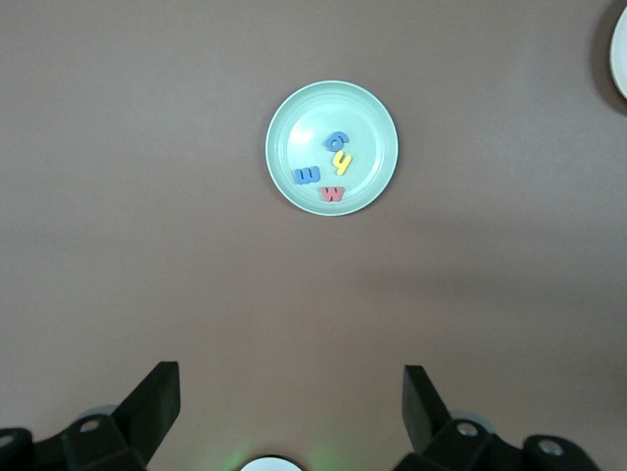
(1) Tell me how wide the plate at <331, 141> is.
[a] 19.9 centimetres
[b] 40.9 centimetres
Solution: a
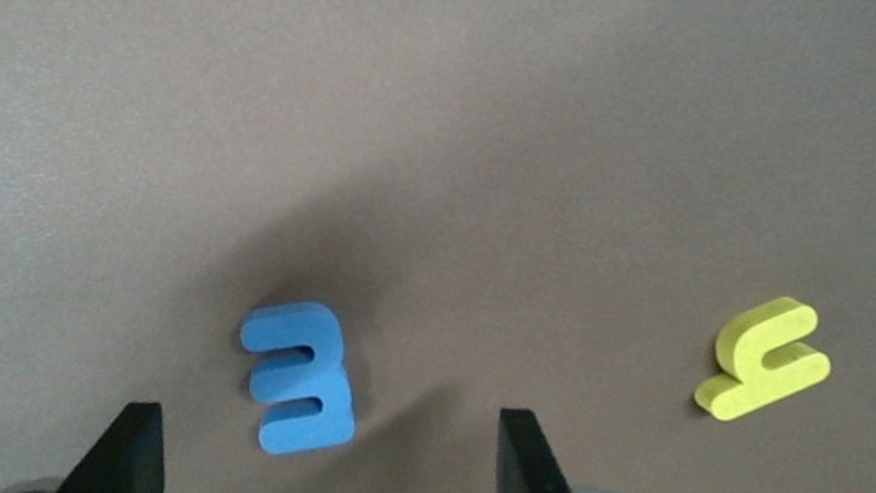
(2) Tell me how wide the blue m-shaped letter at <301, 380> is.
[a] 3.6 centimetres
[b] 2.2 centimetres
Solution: b
